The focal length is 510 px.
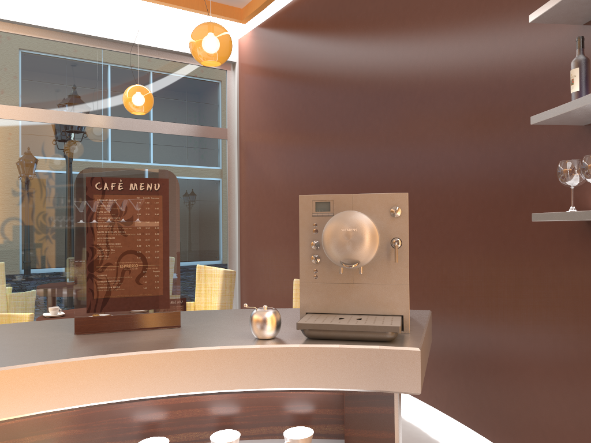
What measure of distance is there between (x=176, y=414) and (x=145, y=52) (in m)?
5.59

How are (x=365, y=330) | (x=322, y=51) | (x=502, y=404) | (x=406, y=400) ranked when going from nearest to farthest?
(x=365, y=330), (x=502, y=404), (x=406, y=400), (x=322, y=51)

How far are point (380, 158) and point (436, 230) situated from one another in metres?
0.92

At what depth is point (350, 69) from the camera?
4570 millimetres

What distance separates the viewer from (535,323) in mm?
2606

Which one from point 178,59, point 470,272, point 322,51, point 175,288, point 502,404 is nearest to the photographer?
point 175,288

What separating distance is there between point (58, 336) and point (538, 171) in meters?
2.30

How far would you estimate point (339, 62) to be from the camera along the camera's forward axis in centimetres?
474

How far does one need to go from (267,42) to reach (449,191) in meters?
3.49

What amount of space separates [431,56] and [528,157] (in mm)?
1237

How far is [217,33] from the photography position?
3.43m

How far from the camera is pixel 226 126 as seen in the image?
6.62m

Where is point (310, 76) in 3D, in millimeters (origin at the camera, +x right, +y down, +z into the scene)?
(155, -1471, 5188)

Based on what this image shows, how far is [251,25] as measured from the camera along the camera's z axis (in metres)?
6.38

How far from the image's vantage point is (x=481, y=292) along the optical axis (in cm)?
306

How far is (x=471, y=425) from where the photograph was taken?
3.16m

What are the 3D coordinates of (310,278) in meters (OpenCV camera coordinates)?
(0.04, 0.14, 1.29)

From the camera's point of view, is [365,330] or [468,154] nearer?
[365,330]

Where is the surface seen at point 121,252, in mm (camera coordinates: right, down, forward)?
(-445, 80, 1308)

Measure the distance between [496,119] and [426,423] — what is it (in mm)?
2080

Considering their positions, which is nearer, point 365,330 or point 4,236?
point 365,330

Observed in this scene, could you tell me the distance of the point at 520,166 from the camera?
2.71m
